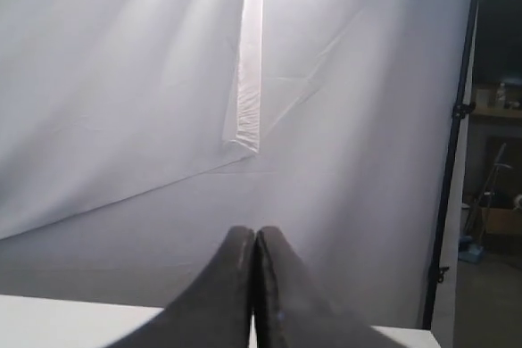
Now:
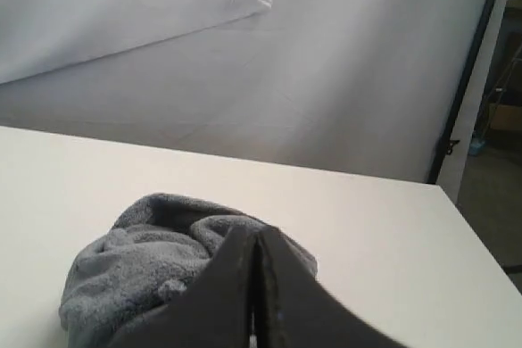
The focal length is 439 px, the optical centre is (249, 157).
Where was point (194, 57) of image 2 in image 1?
[191, 200]
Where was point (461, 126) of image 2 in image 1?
[448, 250]
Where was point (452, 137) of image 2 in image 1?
[441, 265]
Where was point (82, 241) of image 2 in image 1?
out of view
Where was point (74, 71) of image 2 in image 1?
[77, 221]
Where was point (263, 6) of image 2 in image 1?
[251, 152]
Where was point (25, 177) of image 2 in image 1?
out of view
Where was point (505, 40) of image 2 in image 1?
[483, 148]
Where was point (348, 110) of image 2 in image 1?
[339, 240]
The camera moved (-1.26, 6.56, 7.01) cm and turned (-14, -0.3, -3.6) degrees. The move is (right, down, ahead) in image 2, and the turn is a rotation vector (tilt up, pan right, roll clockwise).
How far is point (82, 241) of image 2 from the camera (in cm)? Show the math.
Same point in image 1: out of view, so can't triangulate
Depth ≈ 46.0 cm
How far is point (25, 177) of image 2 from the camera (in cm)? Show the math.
Same point in image 1: out of view, so can't triangulate
Depth ≈ 57.0 cm
